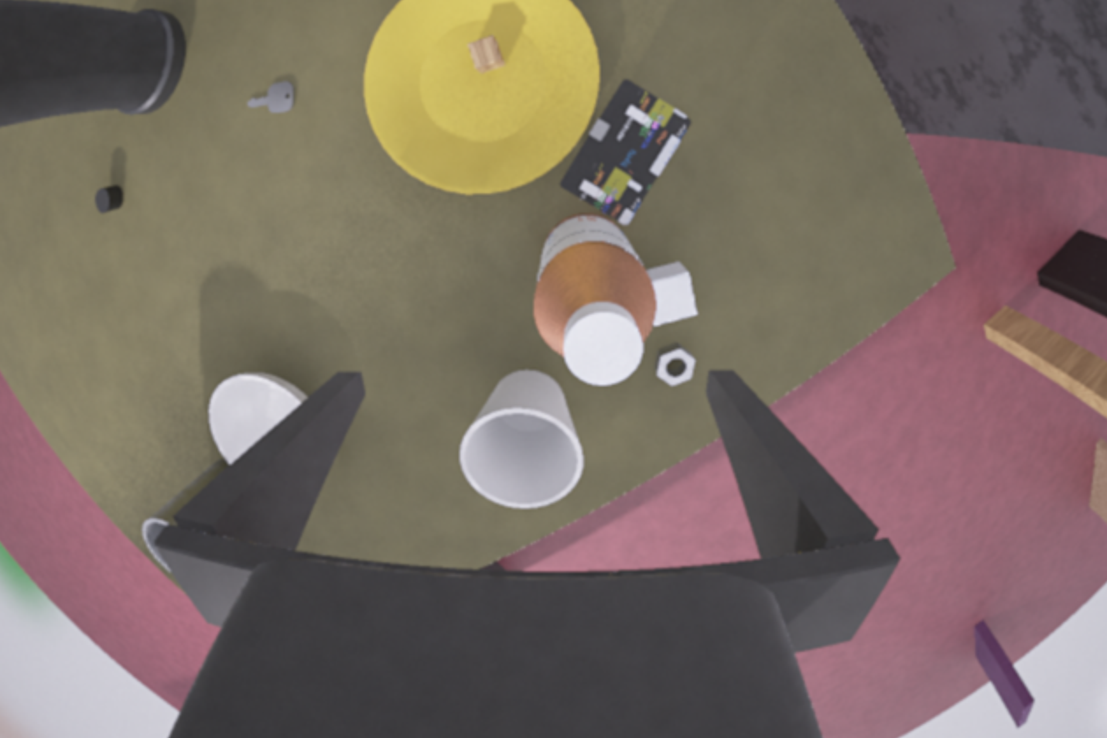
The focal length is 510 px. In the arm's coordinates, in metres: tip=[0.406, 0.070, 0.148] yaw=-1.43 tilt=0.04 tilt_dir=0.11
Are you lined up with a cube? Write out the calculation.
Cube: at (672, 292)
Spot straight below the gripper: (544, 287)
Error right in the picture ≈ 0.080 m
Error up in the picture ≈ -0.030 m
Picture right, in the arm's axes = (cos(yaw), sin(yaw)) = (cos(-1.43), sin(-1.43)) = (0.140, -0.990)
Picture up, in the arm's axes = (-sin(yaw), cos(yaw)) = (0.990, 0.140)
Move = error right · picture right + error up · picture up = 0.080 · (0.140, -0.990) + (-0.030) · (0.990, 0.140) = (-0.018, -0.083) m
Target = tip + move = (0.406, 0.070) + (-0.018, -0.083) = (0.388, -0.013) m
Distance to move = √((-0.018)² + (-0.083)²) = 0.085 m
Lined up (within 0.02 m)? 0.085 ≥ 0.02, so no
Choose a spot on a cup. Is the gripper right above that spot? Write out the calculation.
Cup: at (522, 443)
Spot straight below the gripper: (544, 287)
Error right in the picture ≈ -0.024 m
Error up in the picture ≈ -0.153 m
Picture right, in the arm's axes = (cos(yaw), sin(yaw)) = (cos(-1.43), sin(-1.43)) = (0.140, -0.990)
Picture up, in the arm's axes = (-sin(yaw), cos(yaw)) = (0.990, 0.140)
Move = error right · picture right + error up · picture up = -0.024 · (0.140, -0.990) + (-0.153) · (0.990, 0.140) = (-0.155, 0.002) m
Target = tip + move = (0.406, 0.070) + (-0.155, 0.002) = (0.251, 0.072) m
Distance to move = √((-0.155)² + 0.002²) = 0.155 m
Lined up (within 0.02 m)? 0.155 ≥ 0.02, so no
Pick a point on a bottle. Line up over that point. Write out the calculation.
Bottle: at (594, 287)
Spot straight below the gripper: (544, 287)
Error right in the picture ≈ 0.022 m
Error up in the picture ≈ 0.005 m
Picture right, in the arm's axes = (cos(yaw), sin(yaw)) = (cos(-1.43), sin(-1.43)) = (0.140, -0.990)
Picture up, in the arm's axes = (-sin(yaw), cos(yaw)) = (0.990, 0.140)
Move = error right · picture right + error up · picture up = 0.022 · (0.140, -0.990) + 0.005 · (0.990, 0.140) = (0.008, -0.021) m
Target = tip + move = (0.406, 0.070) + (0.008, -0.021) = (0.414, 0.049) m
Distance to move = √(0.008² + (-0.021)²) = 0.022 m
Already lined up (within 0.02 m)? 0.022 ≥ 0.02, so no
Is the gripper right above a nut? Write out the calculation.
Nut: at (673, 373)
Spot straight below the gripper: (544, 287)
Error right in the picture ≈ 0.091 m
Error up in the picture ≈ -0.100 m
Picture right, in the arm's axes = (cos(yaw), sin(yaw)) = (cos(-1.43), sin(-1.43)) = (0.140, -0.990)
Picture up, in the arm's axes = (-sin(yaw), cos(yaw)) = (0.990, 0.140)
Move = error right · picture right + error up · picture up = 0.091 · (0.140, -0.990) + (-0.100) · (0.990, 0.140) = (-0.086, -0.104) m
Target = tip + move = (0.406, 0.070) + (-0.086, -0.104) = (0.320, -0.034) m
Distance to move = √((-0.086)² + (-0.104)²) = 0.135 m
Lined up (within 0.02 m)? 0.135 ≥ 0.02, so no
